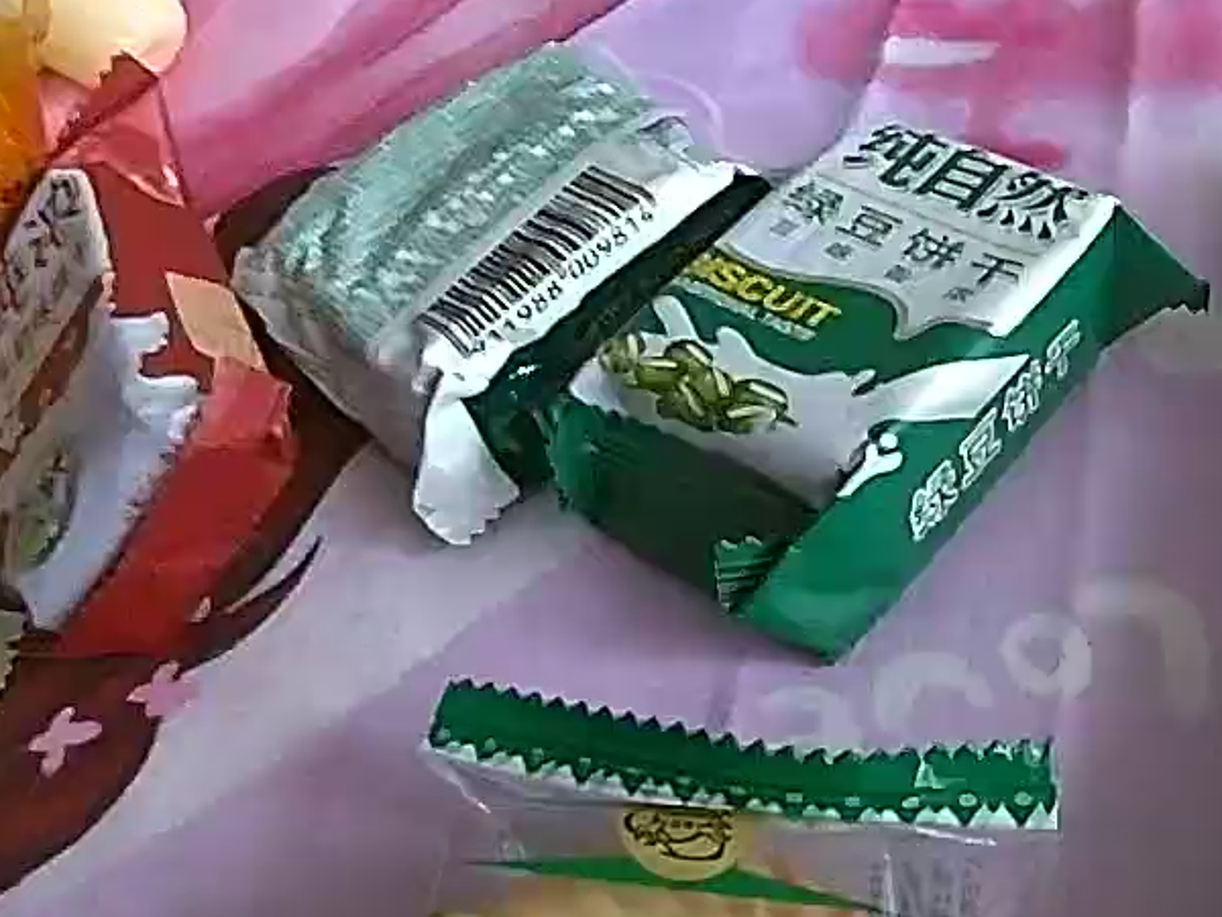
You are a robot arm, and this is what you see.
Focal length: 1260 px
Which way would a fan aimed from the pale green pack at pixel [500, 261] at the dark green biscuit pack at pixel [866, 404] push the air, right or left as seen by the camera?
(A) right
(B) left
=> (A) right
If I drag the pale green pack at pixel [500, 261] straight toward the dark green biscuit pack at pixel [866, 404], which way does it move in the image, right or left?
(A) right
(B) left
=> (A) right
